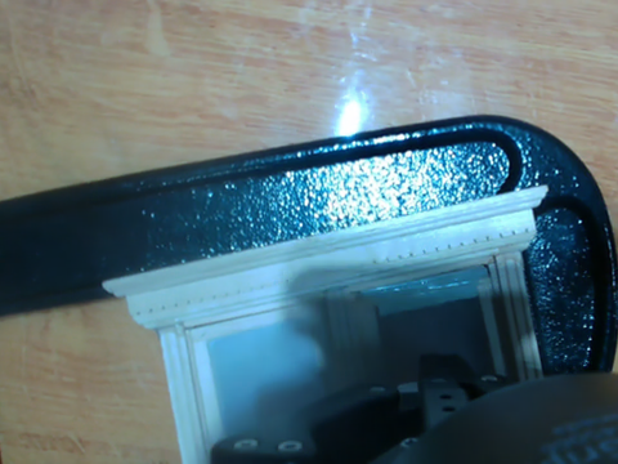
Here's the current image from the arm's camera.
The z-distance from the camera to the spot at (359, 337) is 8.7 inches.
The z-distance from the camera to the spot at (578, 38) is 9.2 inches.
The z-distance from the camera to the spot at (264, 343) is 8.8 inches.
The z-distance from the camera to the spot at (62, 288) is 9.2 inches.
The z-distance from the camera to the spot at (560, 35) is 9.2 inches.
